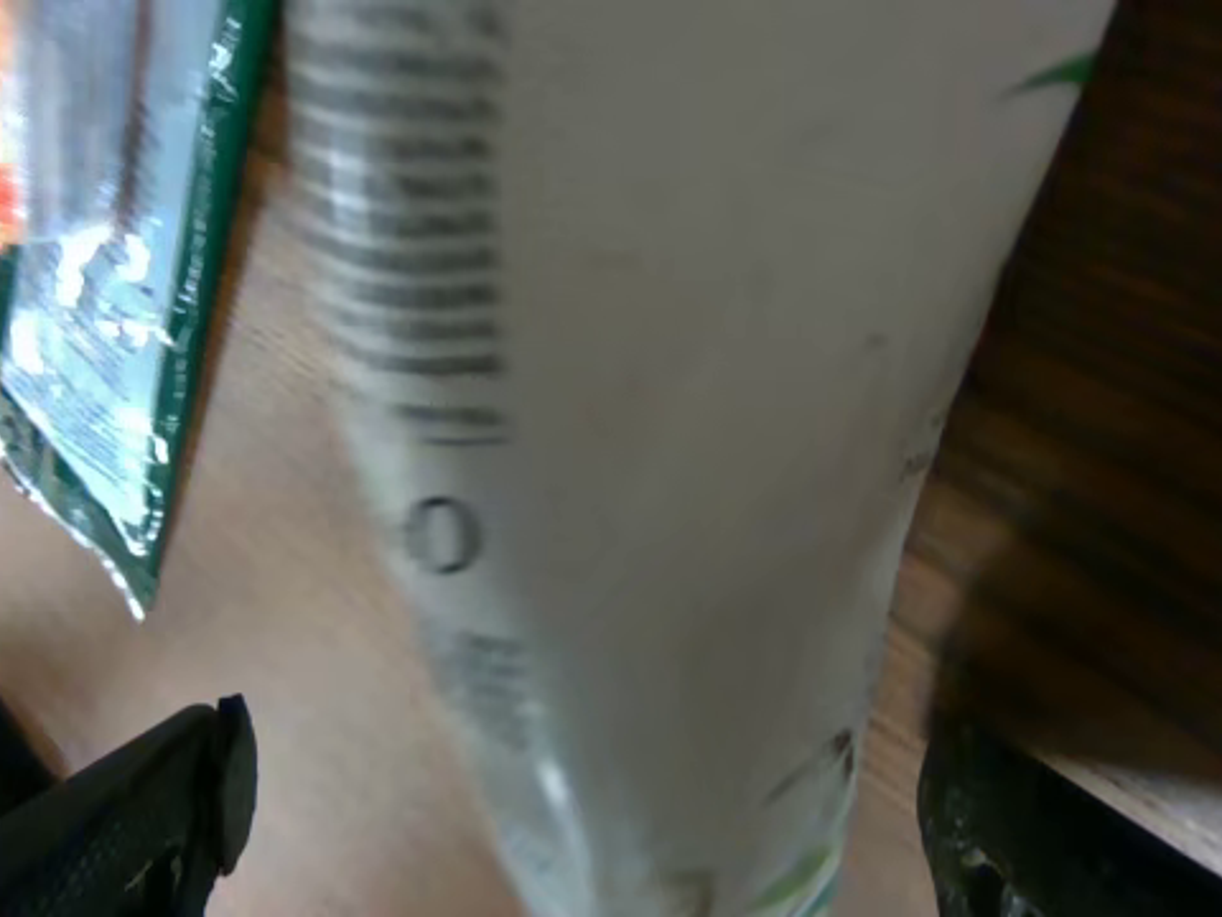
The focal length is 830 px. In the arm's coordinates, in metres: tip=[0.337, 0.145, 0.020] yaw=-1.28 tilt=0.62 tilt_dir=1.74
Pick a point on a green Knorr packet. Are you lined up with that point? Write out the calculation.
Green Knorr packet: pixel (67, 314)
Where the gripper would land if it went straight down: (695, 634)
Offset right in the picture ≈ -0.154 m
Offset up in the picture ≈ 0.030 m
Picture right, in the arm's axes = (cos(yaw), sin(yaw)) = (cos(-1.28), sin(-1.28)) = (0.287, -0.958)
Picture up, in the arm's axes = (-sin(yaw), cos(yaw)) = (0.958, 0.287)
Move = offset right * picture right + offset up * picture up = -0.154 * (0.287, -0.958) + 0.030 * (0.958, 0.287) = (-0.015, 0.156) m
New position = tip + move = (0.337, 0.145) + (-0.015, 0.156) = (0.322, 0.301) m
Distance to move = sqrt((-0.015)^2 + 0.156^2) = 0.157 m
Lined up (within 0.02 m)? 0.157 >= 0.02, so no
